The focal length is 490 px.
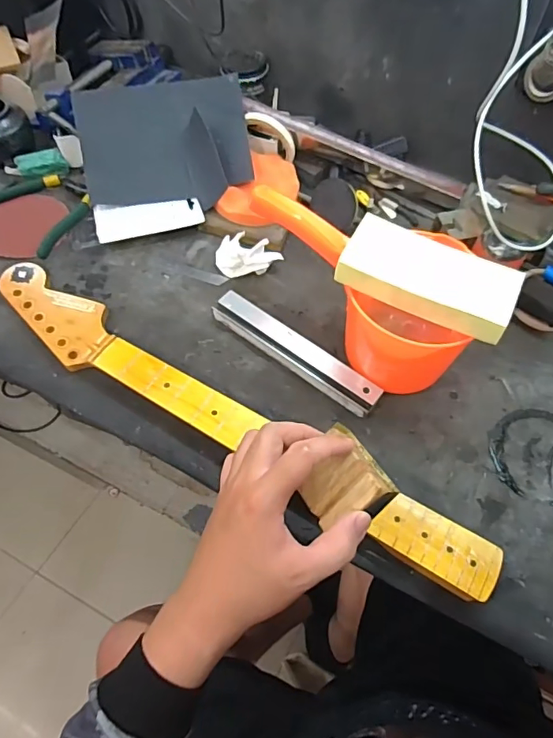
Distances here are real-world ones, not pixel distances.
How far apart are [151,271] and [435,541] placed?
48.1 cm

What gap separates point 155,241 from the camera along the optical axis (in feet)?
2.26

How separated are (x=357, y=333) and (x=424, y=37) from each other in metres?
0.41

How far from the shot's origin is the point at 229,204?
677 mm

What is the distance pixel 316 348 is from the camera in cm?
58.7

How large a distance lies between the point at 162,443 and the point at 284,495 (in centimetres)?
23.6

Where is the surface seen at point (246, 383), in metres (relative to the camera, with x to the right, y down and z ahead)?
(-0.032, 0.019, 0.576)

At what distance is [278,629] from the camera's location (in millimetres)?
905

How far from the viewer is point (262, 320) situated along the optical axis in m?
0.60

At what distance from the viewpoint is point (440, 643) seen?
60.4 cm

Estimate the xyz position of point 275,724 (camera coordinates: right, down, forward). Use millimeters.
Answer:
(1, 423, 566)

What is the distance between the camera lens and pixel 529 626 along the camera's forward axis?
444 mm

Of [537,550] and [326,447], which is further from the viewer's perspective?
[537,550]

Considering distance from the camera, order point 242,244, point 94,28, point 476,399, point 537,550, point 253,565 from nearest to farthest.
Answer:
point 253,565 < point 537,550 < point 476,399 < point 242,244 < point 94,28

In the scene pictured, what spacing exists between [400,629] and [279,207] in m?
0.55

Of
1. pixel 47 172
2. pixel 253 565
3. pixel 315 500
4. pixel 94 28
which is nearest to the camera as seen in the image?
pixel 253 565

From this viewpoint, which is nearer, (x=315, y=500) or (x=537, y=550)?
(x=315, y=500)

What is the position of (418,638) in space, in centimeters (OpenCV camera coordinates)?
(18.8, 35.5, 61.4)

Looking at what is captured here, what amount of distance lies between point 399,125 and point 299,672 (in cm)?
108.1

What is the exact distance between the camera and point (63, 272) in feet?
2.16

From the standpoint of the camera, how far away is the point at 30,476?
1.30m

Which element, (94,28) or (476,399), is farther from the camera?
(94,28)
